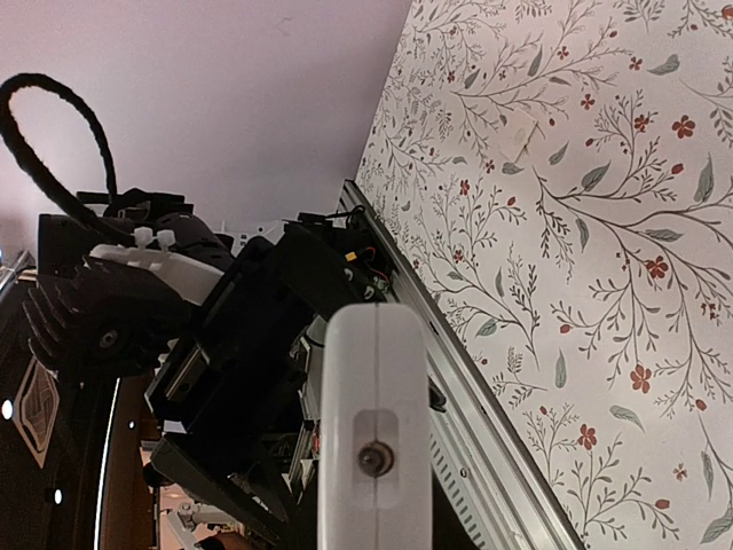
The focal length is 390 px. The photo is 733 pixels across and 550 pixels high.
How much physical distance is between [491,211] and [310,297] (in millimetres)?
279

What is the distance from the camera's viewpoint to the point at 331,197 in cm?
82.2

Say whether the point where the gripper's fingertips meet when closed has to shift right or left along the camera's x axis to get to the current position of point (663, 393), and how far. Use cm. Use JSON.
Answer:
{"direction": "right", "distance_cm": 18.6}

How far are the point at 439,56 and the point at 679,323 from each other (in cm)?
46.2

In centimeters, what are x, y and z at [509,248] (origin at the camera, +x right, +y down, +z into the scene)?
(13.1, -2.4, 34.8)

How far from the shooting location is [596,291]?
0.254 meters

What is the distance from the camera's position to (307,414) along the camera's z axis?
3.031 ft

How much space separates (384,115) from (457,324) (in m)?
0.414

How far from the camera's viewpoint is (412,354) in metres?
0.062

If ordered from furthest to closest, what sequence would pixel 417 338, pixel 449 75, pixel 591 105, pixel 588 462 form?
pixel 449 75 > pixel 591 105 > pixel 588 462 > pixel 417 338

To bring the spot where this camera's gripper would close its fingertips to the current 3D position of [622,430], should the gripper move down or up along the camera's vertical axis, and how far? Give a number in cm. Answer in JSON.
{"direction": "down", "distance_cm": 5.5}

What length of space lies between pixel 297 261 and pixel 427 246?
0.352 metres

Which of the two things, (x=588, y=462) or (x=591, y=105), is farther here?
(x=591, y=105)

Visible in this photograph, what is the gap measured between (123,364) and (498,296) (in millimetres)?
318

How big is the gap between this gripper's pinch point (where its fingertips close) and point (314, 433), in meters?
0.763

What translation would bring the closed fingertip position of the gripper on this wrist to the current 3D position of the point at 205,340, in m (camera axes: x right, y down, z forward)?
(-0.070, -0.024, 0.061)

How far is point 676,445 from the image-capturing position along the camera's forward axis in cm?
17.4

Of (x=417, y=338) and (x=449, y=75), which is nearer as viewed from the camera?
(x=417, y=338)

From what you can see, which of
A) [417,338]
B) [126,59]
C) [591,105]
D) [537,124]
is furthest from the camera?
[126,59]

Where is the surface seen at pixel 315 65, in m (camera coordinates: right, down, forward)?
(-0.098, -0.385, 0.653)

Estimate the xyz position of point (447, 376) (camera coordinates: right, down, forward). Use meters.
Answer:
(0.088, 0.115, 0.421)

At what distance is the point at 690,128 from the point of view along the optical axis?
181 mm

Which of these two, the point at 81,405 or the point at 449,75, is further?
the point at 81,405

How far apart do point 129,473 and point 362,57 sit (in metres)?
5.037

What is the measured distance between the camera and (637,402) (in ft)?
0.684

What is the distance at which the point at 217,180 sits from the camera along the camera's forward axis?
73.7 cm

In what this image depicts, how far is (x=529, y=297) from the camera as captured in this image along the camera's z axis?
0.319 m
